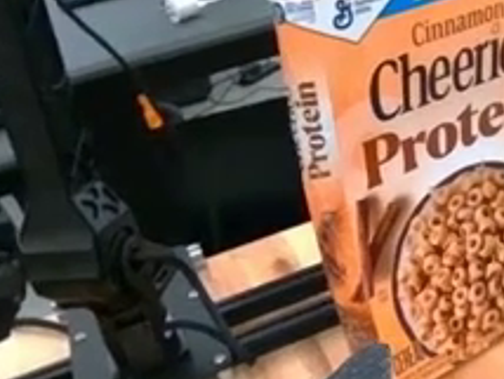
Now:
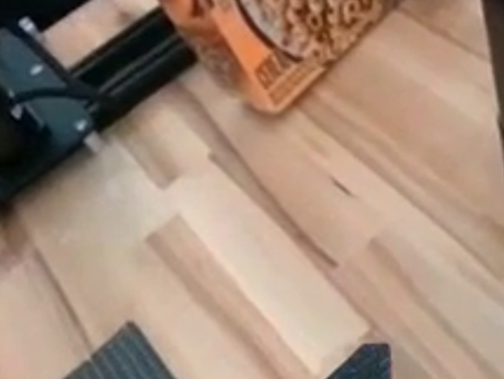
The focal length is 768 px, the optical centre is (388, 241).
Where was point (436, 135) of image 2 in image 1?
out of view
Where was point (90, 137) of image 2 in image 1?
[224, 372]
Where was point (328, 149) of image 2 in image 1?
out of view
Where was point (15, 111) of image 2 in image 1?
[166, 333]
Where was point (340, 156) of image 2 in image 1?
out of view
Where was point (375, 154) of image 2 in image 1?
out of view
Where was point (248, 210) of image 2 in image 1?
out of view
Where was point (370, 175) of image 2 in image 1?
out of view
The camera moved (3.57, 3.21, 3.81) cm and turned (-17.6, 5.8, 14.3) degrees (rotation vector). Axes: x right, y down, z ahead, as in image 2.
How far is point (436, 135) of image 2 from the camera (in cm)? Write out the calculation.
Match in image 1: out of view, so can't triangulate
Estimated depth ≈ 50.2 cm
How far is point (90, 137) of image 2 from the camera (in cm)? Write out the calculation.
Match in image 1: (224, 372)
Lens distortion: small
Corrected for the turn = (224, 372) rotated by (17.6, -5.8, -14.3) degrees = (152, 184)
Shift in x = 152 - 90 = 62 px
Pixels from centre = 152 - 388 = -236 px
Depth = (focal length × move right - pixels from centre × move ahead) / shift = (768 × 3.57 - (-236) × 3.81) / 62 = (2741.76 - (-899.16)) / 62 = 3640.92 / 62 = 58.7 cm
